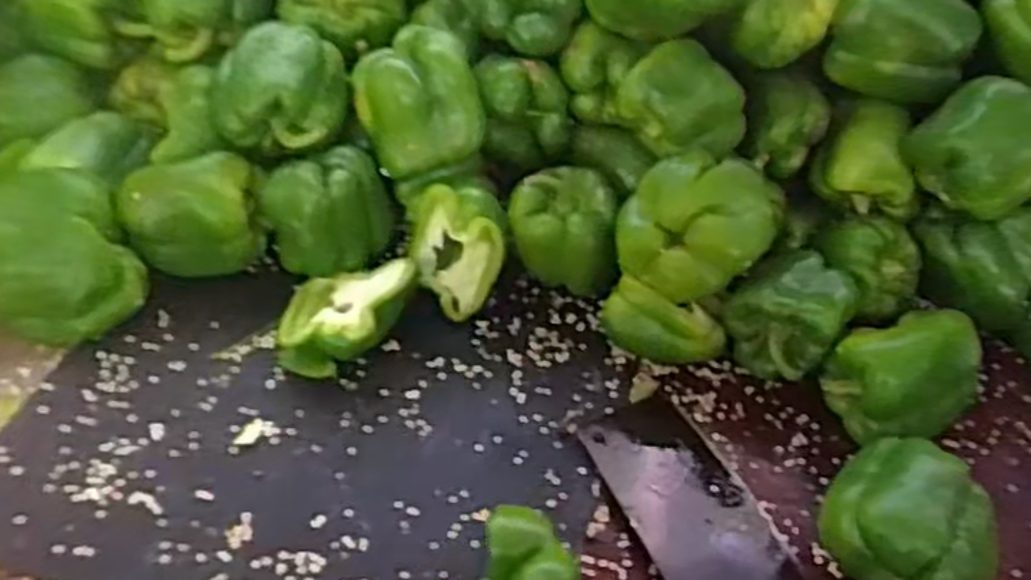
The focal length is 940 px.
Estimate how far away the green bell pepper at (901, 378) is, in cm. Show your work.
Opposite edges: (818, 376), (980, 376)
Real span ≈ 11.1 cm
Span in the image = 980 - 818 = 162 px
Distance from the camera = focal length × real span / span in the image = 940 × 11.1 / 162 = 64.4 cm
